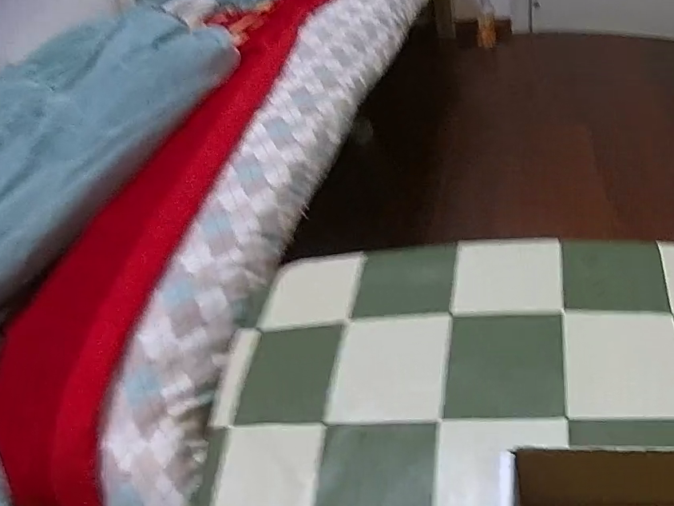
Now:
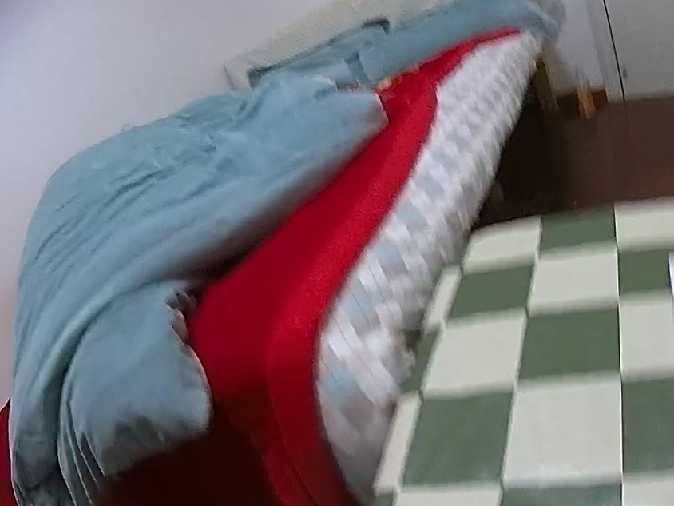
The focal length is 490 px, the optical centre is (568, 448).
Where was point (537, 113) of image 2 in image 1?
[431, 40]
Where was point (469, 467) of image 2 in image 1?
out of view
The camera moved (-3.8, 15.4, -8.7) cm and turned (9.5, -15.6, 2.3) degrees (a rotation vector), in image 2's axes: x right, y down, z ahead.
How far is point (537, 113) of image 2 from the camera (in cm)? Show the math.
Same point in image 1: (431, 40)
Lens distortion: too large to triangulate
Estimated depth: about 193.9 cm
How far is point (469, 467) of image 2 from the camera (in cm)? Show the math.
Same point in image 1: out of view, so can't triangulate
Estimated depth: about 32.2 cm
